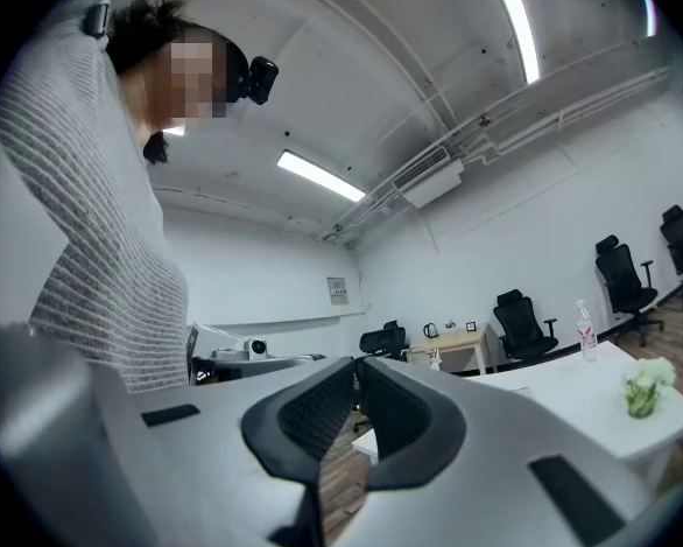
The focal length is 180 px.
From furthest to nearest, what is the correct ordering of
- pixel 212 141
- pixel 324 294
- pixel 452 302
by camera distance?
pixel 324 294, pixel 452 302, pixel 212 141

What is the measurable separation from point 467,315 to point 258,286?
3.215 meters

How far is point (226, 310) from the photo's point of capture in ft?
6.954

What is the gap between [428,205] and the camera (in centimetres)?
290.8

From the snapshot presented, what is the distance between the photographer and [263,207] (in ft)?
8.683

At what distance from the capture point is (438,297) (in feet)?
8.759

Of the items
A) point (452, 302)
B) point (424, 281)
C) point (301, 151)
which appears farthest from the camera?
point (424, 281)

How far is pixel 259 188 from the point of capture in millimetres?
2530

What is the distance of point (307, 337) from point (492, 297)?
2.923 m

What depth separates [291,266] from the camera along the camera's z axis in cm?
304.4

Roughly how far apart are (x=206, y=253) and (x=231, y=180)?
113.2 centimetres

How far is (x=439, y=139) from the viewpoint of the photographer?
1.710 m

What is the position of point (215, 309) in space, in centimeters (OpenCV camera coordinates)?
(-164.7, 46.6, 202.6)

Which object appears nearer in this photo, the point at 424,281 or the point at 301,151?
the point at 301,151

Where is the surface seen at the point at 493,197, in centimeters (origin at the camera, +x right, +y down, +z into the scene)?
(232.7, -118.1, 204.2)

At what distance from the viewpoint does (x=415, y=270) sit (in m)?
3.036

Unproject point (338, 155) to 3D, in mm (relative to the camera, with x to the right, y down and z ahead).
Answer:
(-64, -1754, 2347)

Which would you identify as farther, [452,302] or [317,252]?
[317,252]

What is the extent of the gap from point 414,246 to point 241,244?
296.2 centimetres

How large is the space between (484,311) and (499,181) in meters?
2.055

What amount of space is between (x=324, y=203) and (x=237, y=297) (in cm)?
221.6

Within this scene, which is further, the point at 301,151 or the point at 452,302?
the point at 452,302

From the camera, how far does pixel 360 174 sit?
2.759m
